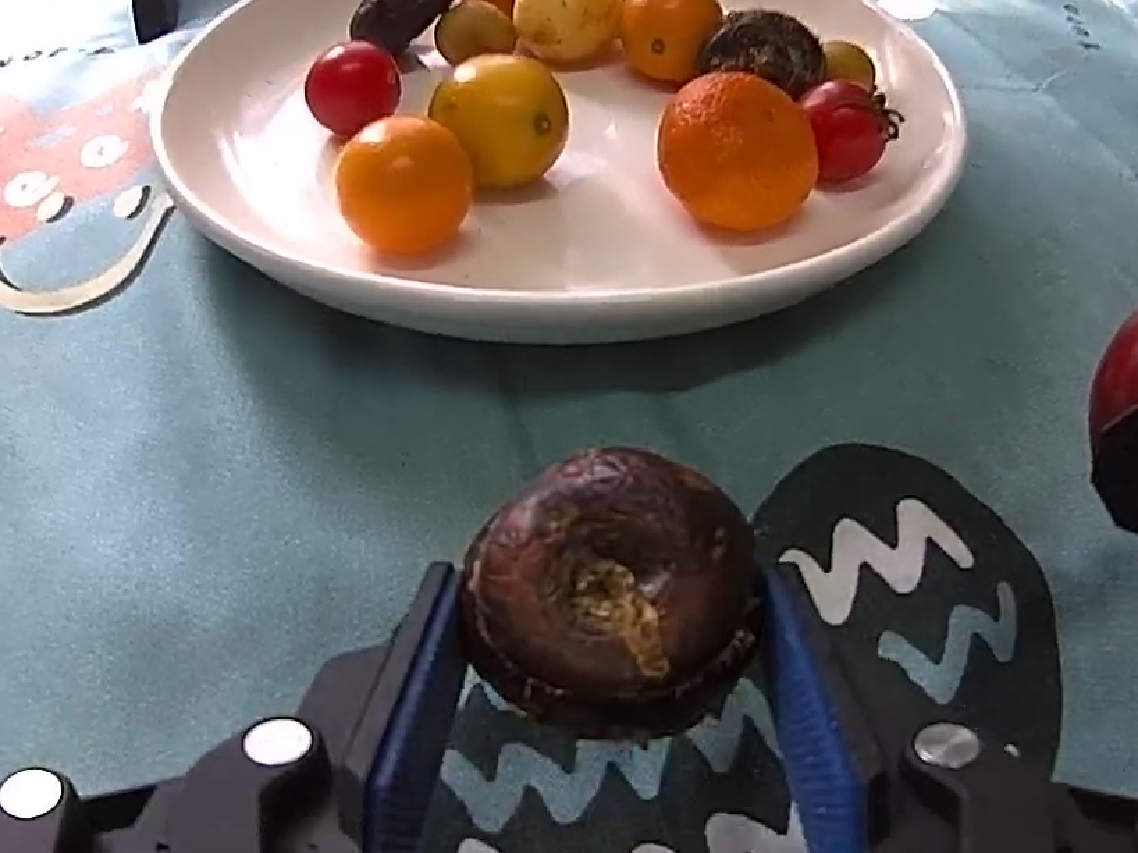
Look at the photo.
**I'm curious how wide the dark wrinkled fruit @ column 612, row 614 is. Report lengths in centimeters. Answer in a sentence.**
The estimated width of the dark wrinkled fruit @ column 612, row 614 is 4.0 cm.

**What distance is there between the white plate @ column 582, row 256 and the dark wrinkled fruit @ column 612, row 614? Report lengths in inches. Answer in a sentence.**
The white plate @ column 582, row 256 and the dark wrinkled fruit @ column 612, row 614 sit about 5.2 in from each other.

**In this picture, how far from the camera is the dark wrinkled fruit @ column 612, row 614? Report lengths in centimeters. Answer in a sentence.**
The range from the camera to the dark wrinkled fruit @ column 612, row 614 is 10.7 cm.

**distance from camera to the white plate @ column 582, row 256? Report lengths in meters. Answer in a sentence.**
The z-distance from the camera to the white plate @ column 582, row 256 is 0.225 m.

